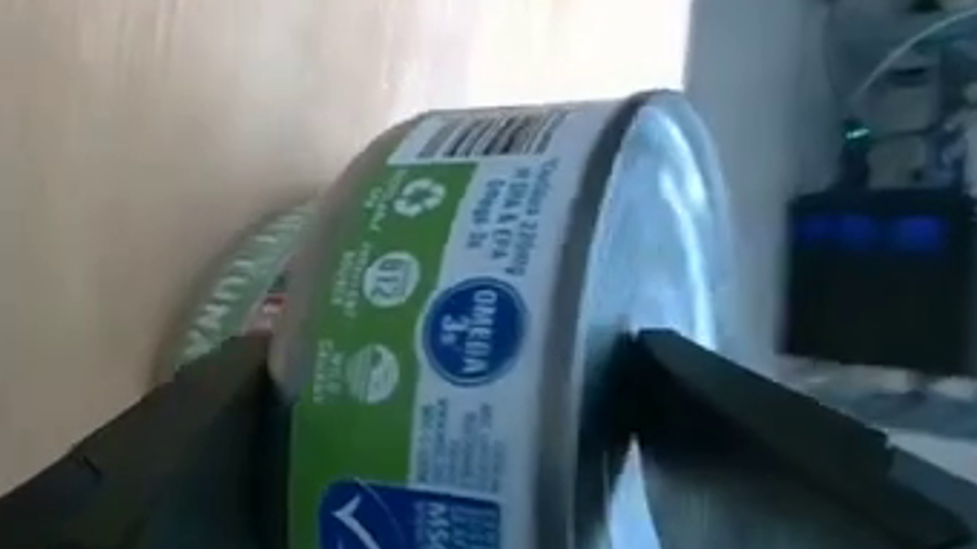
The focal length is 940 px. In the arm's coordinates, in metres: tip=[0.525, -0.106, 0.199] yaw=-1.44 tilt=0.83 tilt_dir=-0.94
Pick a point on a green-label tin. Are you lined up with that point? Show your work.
Green-label tin: pixel (489, 412)
Going straight down, the gripper lands at: (185, 327)
Error right in the image ≈ -0.018 m (measured parallel to the ground, though from here the point appears right of the landing spot)
Error up in the image ≈ 0.000 m
Image right, in the arm's axes = (cos(yaw), sin(yaw)) = (cos(-1.44), sin(-1.44)) = (0.130, -0.991)
Image up, in the arm's axes = (-sin(yaw), cos(yaw)) = (0.991, 0.130)
Move = error right · image right + error up · image up = -0.018 · (0.130, -0.991) + 0.000 · (0.991, 0.130) = (-0.002, 0.018) m
Target = tip + move = (0.525, -0.106) + (-0.002, 0.018) = (0.523, -0.088) m
Length of the move = √((-0.002)² + 0.018²) = 0.018 m
Lined up (within 0.02 m)? 0.018 < 0.02, so yes
